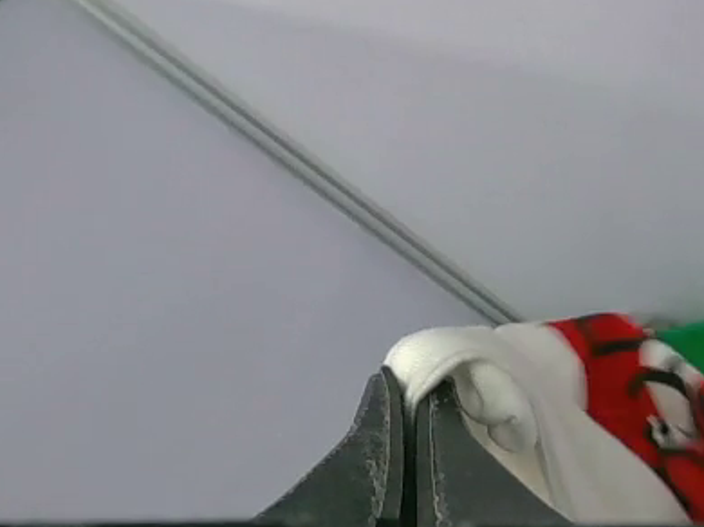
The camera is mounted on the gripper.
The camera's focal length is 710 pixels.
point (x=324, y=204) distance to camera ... 1003mm
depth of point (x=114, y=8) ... 916mm
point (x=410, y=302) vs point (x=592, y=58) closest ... Point (x=592, y=58)
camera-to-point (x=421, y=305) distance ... 1030mm
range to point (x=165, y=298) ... 873mm
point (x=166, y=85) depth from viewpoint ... 952mm
